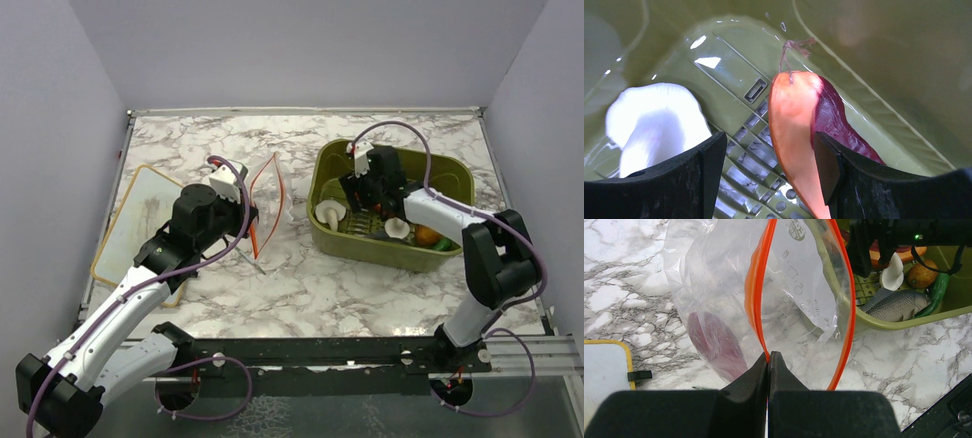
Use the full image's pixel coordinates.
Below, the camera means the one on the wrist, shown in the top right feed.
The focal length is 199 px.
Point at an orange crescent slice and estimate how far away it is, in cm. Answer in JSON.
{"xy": [792, 127], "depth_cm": 14.9}
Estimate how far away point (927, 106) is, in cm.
12.5
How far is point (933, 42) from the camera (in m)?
0.085
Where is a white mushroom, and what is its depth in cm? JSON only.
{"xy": [653, 118], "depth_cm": 15.1}
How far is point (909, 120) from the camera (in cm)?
15.4
